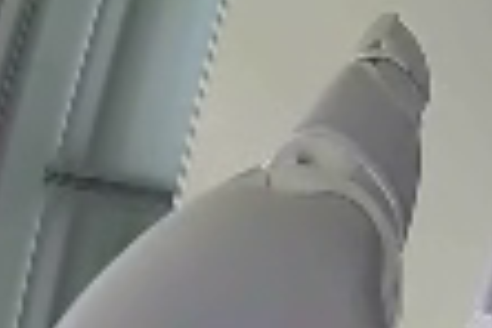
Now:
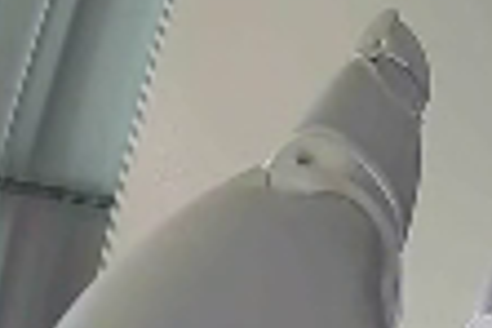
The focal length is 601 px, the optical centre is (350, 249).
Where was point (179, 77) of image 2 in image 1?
[238, 71]
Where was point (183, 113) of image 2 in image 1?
[244, 106]
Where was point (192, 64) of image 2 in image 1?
[251, 57]
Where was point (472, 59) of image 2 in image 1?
out of view
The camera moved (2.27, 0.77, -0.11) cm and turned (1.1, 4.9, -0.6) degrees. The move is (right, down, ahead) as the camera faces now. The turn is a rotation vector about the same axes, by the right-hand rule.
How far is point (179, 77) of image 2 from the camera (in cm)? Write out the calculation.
Match in image 1: (238, 71)
Lens distortion: too large to triangulate
Depth by eye ≈ 121.4 cm
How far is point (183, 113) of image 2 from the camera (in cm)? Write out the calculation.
Match in image 1: (244, 106)
Lens distortion: too large to triangulate
Depth by eye ≈ 119.6 cm
